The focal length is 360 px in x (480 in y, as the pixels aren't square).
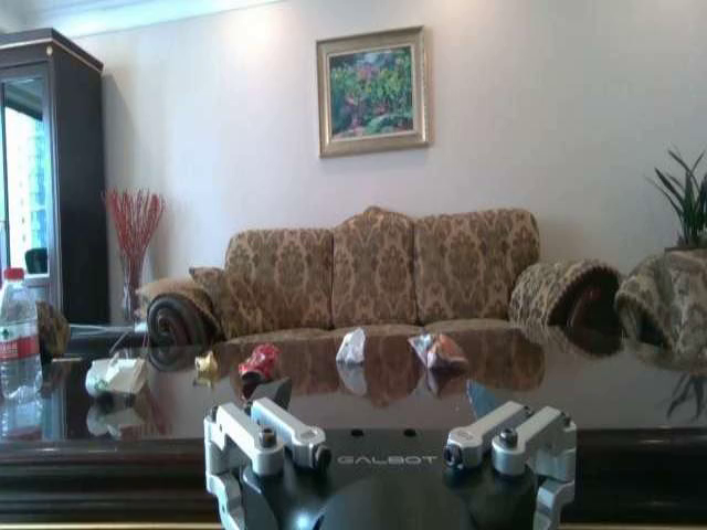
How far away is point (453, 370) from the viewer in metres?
0.721

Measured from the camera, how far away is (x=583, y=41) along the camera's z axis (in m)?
2.446

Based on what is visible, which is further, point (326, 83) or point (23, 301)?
point (326, 83)

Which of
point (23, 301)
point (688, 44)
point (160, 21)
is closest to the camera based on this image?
point (23, 301)

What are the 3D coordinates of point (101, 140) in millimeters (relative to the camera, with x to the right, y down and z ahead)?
(-2050, -773, 2842)

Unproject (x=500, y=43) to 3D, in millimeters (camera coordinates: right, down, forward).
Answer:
(1014, -1198, 2519)

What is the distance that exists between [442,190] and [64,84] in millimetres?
2762

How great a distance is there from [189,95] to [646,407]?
3117 mm

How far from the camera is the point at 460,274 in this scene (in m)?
2.174

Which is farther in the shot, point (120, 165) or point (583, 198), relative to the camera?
point (120, 165)

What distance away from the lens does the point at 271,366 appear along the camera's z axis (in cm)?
74.5

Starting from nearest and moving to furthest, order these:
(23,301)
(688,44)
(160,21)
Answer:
(23,301) < (688,44) < (160,21)

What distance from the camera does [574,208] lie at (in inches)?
96.21

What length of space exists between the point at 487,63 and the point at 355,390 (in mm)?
2447

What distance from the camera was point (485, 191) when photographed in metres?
2.527

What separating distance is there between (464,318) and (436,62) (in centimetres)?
141.3

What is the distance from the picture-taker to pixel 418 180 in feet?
8.500

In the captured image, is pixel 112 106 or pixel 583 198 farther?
pixel 112 106

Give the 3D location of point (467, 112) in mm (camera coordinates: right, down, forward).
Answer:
(787, -843, 2549)

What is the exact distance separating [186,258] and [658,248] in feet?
10.958

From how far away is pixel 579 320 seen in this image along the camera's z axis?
1550mm

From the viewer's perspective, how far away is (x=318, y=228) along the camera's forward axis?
2.448 meters

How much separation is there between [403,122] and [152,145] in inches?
78.03
